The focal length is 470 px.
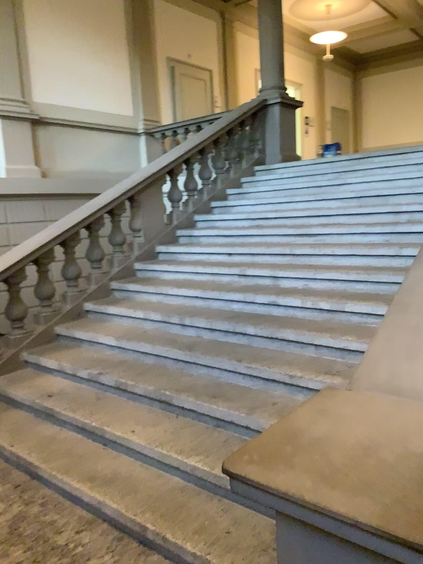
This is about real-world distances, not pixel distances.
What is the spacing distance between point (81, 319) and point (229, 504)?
2532mm

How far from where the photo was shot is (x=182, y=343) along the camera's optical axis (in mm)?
3486

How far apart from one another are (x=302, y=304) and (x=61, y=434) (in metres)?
1.86

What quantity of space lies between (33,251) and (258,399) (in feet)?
8.25

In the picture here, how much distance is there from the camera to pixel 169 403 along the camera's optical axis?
297cm

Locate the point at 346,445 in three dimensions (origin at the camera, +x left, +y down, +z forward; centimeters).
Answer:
(-33, 42, 115)

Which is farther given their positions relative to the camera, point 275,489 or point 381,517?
point 275,489

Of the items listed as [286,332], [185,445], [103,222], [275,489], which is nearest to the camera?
[275,489]

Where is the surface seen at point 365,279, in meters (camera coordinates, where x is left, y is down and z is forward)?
(-1.11, 0.03, 3.38)

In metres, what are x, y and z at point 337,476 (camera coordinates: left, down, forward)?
(-0.28, 0.44, 1.03)

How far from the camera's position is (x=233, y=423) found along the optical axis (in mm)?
2596

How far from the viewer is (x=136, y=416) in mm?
2936

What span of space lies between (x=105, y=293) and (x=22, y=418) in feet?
5.36

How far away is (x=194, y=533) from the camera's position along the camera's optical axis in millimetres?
2082

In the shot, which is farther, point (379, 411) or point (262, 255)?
point (262, 255)

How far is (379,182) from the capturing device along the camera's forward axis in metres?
4.68

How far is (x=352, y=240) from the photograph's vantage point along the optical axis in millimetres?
4027

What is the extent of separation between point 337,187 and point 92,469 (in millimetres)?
3685

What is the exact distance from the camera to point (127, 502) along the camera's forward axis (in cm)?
235

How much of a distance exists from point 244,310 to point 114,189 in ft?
7.08

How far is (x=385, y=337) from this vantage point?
5.38 feet

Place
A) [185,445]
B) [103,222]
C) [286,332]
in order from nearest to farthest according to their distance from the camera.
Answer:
[185,445]
[286,332]
[103,222]

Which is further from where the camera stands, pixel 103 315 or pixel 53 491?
pixel 103 315
